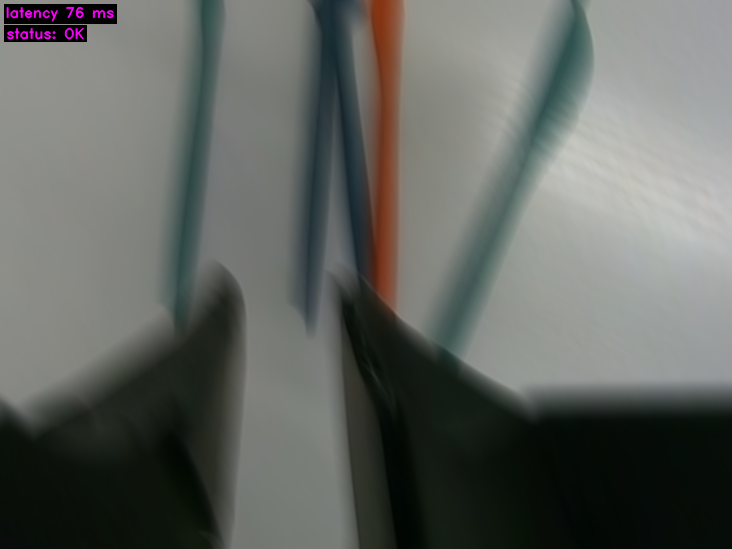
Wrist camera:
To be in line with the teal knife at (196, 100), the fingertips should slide 1.5 inches left.
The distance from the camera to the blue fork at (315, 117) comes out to 10.6 inches.
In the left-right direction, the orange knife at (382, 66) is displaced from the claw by 1.5 inches right.
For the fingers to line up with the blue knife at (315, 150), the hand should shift 0.4 inches right.
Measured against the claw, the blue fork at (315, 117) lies right.
